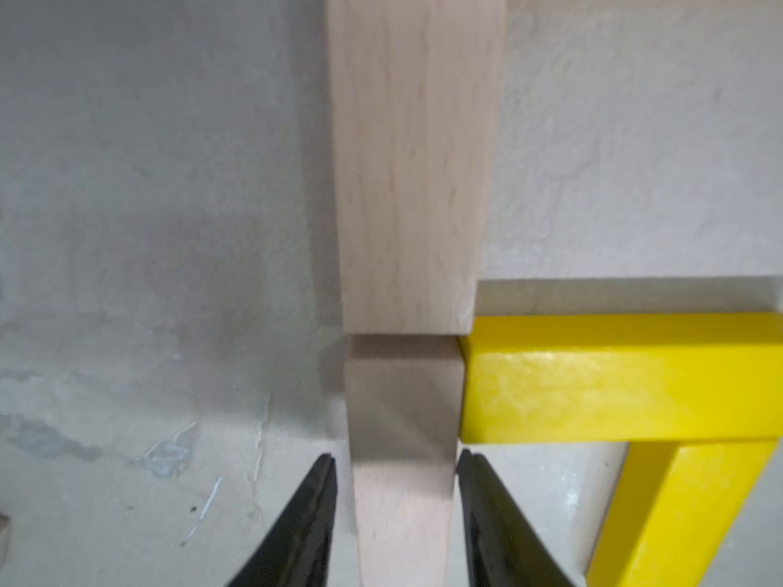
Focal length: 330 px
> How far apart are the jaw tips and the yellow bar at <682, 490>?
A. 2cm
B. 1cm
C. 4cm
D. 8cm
D.
